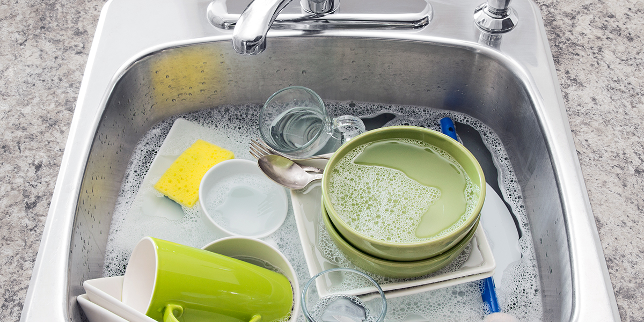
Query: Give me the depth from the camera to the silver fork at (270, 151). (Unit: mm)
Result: The depth is 705 mm.
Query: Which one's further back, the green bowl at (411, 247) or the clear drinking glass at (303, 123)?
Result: The clear drinking glass is farther.
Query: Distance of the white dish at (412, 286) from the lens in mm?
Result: Roughly 612 mm from the viewpoint.
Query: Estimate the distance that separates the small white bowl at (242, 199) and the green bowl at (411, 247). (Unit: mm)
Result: Around 229 mm.
